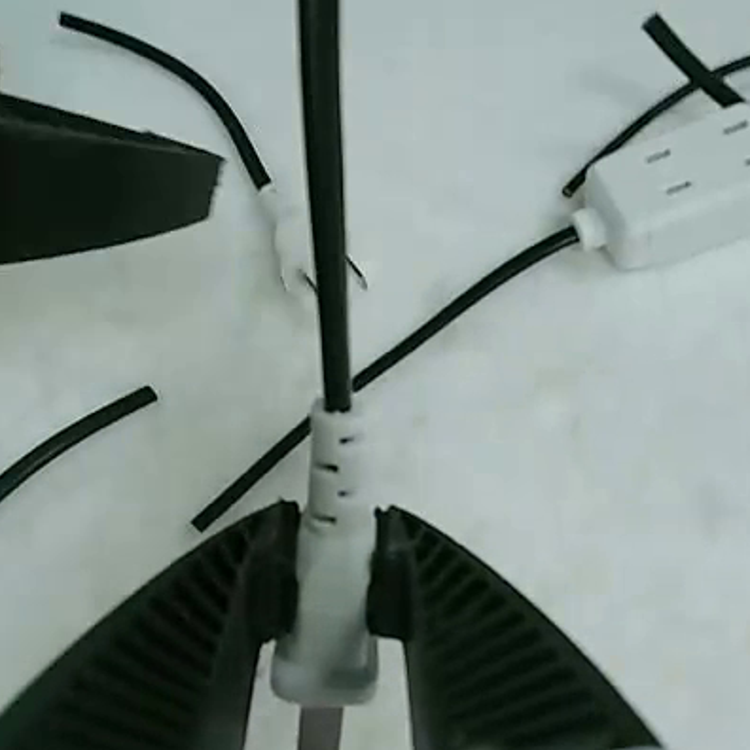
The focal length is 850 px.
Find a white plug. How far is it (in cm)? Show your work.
Pixel: (682, 194)
Edge pixels: (663, 135), (707, 249)
Apparent size = √((707 − 663)² + (249 − 135)²) = 122 px
Actual size ≈ 3.4 cm
Depth = focal length × actual size / apparent size = 850 × 3.4 / 122 = 23.7 cm
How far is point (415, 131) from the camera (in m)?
0.279
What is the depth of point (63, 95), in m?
0.311
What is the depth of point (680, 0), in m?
0.292
